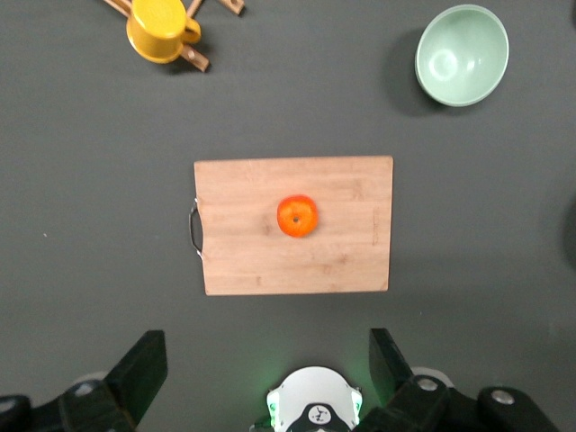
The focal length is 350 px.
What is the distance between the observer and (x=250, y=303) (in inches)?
25.47

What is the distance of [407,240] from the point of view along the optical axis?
622 mm

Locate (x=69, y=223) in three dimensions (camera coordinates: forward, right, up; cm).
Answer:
(61.0, -39.0, -0.7)

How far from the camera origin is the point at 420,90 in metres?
0.565

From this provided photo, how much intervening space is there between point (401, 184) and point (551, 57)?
305 millimetres

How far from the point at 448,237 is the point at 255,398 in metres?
0.485

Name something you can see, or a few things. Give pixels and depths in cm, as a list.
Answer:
- pale green bowl [462,54]: 53.8 cm
- wooden cutting board [256,256]: 61.4 cm
- yellow cup [162,31]: 44.2 cm

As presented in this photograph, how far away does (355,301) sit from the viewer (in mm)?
647

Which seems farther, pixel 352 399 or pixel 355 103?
pixel 352 399

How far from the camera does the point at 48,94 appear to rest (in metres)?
0.562

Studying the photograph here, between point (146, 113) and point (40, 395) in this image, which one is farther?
point (40, 395)

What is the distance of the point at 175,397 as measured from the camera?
0.691 metres

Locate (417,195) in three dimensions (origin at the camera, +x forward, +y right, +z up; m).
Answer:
(0.604, 0.219, 0.042)

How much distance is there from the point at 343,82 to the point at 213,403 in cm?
65.1

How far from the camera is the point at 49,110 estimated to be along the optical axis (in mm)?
568

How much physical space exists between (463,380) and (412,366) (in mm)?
110

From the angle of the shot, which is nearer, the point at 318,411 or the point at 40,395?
the point at 318,411

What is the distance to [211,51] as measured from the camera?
55.0cm
